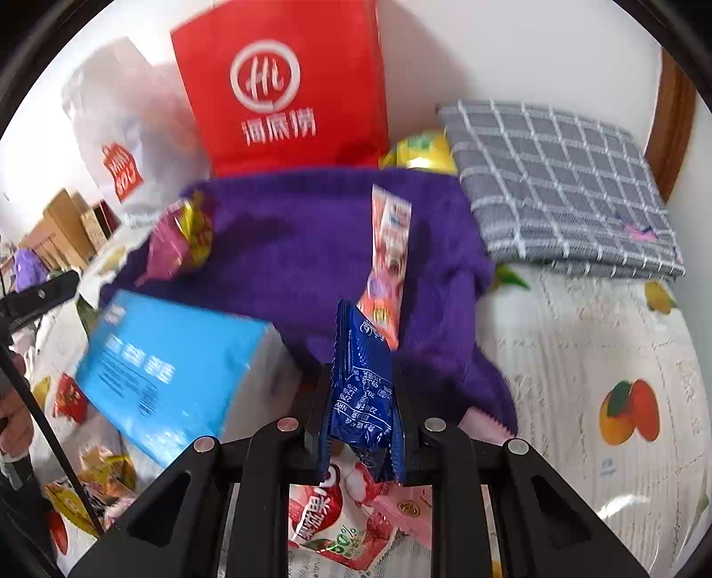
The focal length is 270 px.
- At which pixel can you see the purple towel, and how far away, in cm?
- (294,249), 23.8cm
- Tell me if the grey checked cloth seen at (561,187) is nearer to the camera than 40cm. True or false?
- true
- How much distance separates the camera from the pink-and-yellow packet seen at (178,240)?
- 19.6cm
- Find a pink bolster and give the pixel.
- I don't see a pink bolster.
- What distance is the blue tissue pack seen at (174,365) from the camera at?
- 10.6cm
